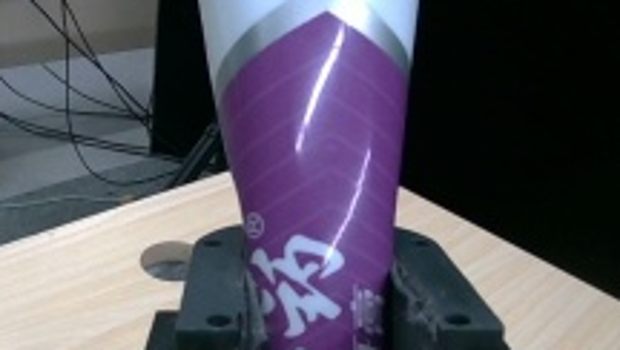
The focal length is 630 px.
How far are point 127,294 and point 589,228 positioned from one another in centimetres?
69.9

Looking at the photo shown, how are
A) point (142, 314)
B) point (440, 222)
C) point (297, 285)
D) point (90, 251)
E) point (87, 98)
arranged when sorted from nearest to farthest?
point (297, 285), point (142, 314), point (90, 251), point (440, 222), point (87, 98)

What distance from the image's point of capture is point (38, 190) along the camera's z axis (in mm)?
1651

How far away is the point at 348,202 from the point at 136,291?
0.360 m

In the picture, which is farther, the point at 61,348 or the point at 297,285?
the point at 61,348

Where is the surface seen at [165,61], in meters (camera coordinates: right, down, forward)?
(-0.382, -0.294, 1.638)

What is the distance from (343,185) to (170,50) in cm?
160.6

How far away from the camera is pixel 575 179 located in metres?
0.887

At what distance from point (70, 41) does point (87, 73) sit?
536 mm

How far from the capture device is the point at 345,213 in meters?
0.082

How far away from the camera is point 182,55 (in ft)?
5.231

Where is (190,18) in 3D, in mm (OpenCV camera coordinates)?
(-294, -380, 1544)

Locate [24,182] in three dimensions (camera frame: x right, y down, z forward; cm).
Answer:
(-79.3, 1.9, 167.6)

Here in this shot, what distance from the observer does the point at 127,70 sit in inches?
81.48

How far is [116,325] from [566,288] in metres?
0.342

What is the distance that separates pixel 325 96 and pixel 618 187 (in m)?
0.870

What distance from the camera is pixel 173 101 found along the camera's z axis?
65.39 inches

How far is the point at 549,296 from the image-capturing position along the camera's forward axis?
18.94 inches

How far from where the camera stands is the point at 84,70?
2.124 meters

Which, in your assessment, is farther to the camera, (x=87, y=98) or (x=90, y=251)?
(x=87, y=98)

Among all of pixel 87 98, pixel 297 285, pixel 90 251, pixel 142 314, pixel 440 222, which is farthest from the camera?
pixel 87 98

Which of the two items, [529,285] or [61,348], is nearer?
[61,348]

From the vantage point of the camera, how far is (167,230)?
48.3cm
